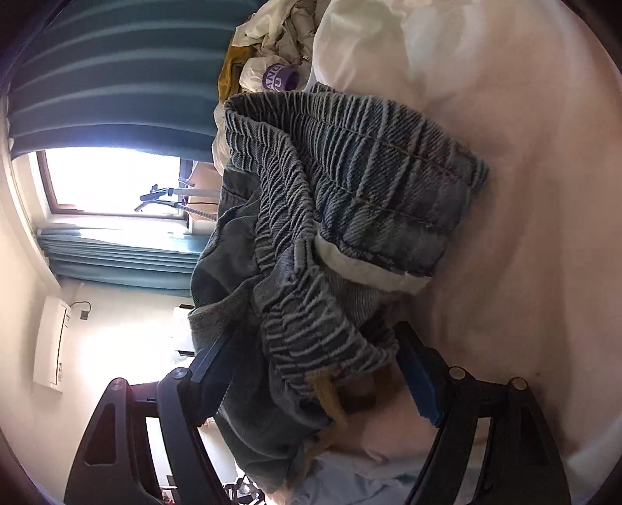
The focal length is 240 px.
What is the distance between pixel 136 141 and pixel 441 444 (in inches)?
56.69

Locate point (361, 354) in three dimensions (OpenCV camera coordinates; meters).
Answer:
(0.016, 0.032, 0.078)

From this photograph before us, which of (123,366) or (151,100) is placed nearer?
(151,100)

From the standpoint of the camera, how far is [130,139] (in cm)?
83.7

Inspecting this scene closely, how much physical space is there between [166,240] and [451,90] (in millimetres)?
1800

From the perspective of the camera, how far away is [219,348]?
0.287ft

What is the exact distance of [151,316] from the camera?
5.488ft

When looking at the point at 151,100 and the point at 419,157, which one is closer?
the point at 419,157

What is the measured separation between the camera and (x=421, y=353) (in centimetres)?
8.1

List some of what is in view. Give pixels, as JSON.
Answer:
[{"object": "jeans", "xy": [350, 187]}, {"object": "pink sheet", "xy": [525, 233]}, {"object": "bright window", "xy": [112, 179]}]

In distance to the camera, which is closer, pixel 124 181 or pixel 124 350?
pixel 124 181

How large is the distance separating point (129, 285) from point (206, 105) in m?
1.707

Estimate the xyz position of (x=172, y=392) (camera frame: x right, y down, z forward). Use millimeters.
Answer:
(-47, 43, 59)

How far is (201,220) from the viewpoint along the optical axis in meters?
1.491

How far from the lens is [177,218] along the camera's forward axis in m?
1.571

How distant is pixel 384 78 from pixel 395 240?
0.112 metres

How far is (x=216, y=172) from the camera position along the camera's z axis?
1180mm

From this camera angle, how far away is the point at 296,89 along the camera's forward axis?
0.510 m
